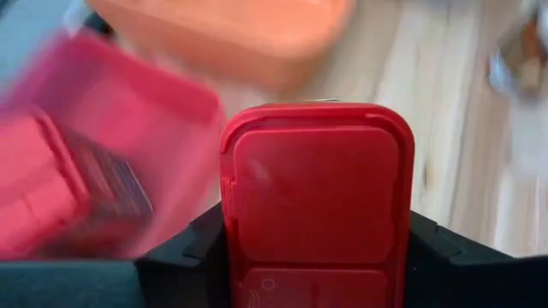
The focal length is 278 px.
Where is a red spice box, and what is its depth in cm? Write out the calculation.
Position in the image: (317, 192)
Edges: (223, 205), (409, 205)
Size in pixels = 409 - 223 = 186 px
Actual size ~ 4.7 cm
Depth = focal length * actual size / size in pixels = 278 * 4.7 / 186 = 7.0 cm
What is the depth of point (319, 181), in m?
0.07
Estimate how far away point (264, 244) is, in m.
0.07
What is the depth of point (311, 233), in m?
0.07
